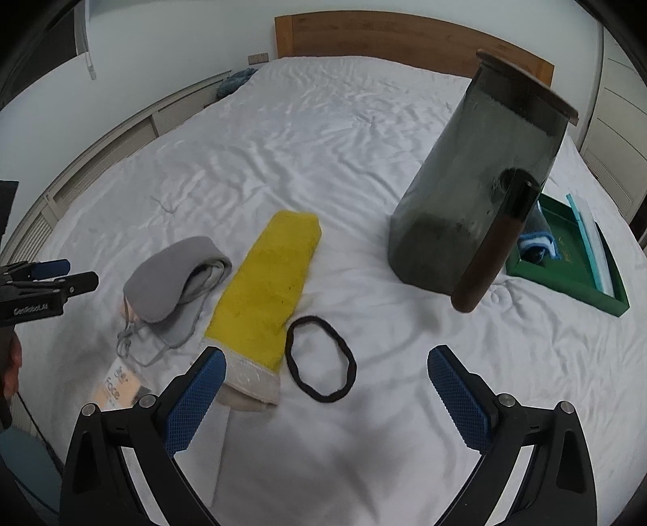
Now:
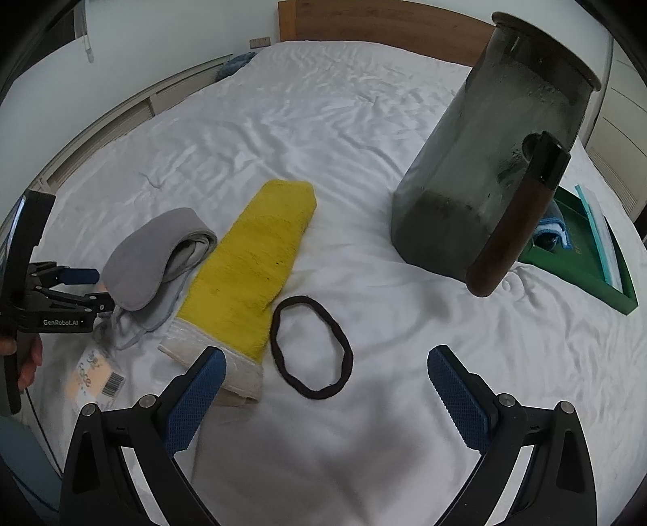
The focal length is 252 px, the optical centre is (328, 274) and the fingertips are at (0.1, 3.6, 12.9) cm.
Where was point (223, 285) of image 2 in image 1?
[244, 308]
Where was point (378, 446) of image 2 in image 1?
[379, 441]
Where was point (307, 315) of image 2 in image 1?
[316, 332]
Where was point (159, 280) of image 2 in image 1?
[177, 299]
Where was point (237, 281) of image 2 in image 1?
[255, 305]
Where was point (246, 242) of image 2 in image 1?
[261, 270]
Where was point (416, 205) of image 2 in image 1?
[412, 227]
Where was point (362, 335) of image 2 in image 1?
[363, 347]
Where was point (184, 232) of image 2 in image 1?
[201, 258]
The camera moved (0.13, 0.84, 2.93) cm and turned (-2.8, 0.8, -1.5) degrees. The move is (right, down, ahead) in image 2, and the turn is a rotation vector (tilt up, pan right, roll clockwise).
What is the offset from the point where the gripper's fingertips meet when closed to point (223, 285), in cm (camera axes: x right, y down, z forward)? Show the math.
Match in image 1: (244, 308)
Lens distortion: too large to triangulate
Depth ≈ 16.3 cm
Right of the camera ≈ -7.2 cm
Down from the camera ≈ 0.8 cm
From the fingertips = (right, down, depth) − fingertips = (-7.2, 0.8, 16.3) − (0.1, 3.6, 12.9) = (-7.3, -2.8, 3.4) cm
Would closing now pinch that exact spot? no
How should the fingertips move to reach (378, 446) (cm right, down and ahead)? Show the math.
Match in image 1: (379, 441)
Lens distortion: too large to triangulate
Depth ≈ 12.1 cm
Right of the camera ≈ 3.0 cm
Down from the camera ≈ 10.2 cm
From the fingertips = (right, down, depth) − fingertips = (3.0, 10.2, 12.1) − (0.1, 3.6, 12.9) = (2.9, 6.6, -0.8) cm
Would closing now pinch that exact spot? no
